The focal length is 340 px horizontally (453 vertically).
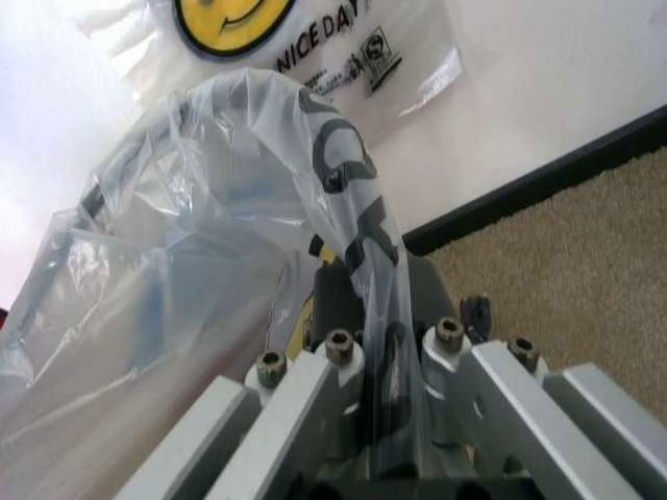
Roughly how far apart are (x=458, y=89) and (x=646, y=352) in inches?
11.90

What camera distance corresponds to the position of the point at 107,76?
38.6cm

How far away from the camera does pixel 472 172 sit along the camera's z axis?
1.534ft

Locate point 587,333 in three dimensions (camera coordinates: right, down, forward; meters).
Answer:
(0.313, 0.074, 0.407)

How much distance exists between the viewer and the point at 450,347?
91mm

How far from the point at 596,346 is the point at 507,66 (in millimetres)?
268

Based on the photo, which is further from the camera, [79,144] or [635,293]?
[79,144]

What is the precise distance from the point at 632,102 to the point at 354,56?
342mm

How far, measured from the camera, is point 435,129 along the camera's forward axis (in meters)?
0.425

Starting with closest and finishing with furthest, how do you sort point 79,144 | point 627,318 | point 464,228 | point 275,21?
point 275,21, point 627,318, point 79,144, point 464,228

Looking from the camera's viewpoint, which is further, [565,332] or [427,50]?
[565,332]

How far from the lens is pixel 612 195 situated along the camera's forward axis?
44.2 centimetres

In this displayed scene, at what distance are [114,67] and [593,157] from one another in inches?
22.90

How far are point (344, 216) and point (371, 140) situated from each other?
0.321 m

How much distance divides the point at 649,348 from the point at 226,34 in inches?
20.18

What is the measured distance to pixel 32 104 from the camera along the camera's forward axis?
0.410 meters

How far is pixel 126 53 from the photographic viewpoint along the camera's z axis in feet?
1.108

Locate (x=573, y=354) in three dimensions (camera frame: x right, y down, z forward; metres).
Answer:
(0.297, 0.093, 0.407)

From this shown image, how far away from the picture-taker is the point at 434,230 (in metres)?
0.538

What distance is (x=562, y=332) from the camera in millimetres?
422

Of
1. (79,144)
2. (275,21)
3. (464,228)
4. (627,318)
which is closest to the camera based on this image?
(275,21)

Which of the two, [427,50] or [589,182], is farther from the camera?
[589,182]

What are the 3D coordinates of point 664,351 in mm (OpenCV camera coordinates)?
(361, 80, 362)
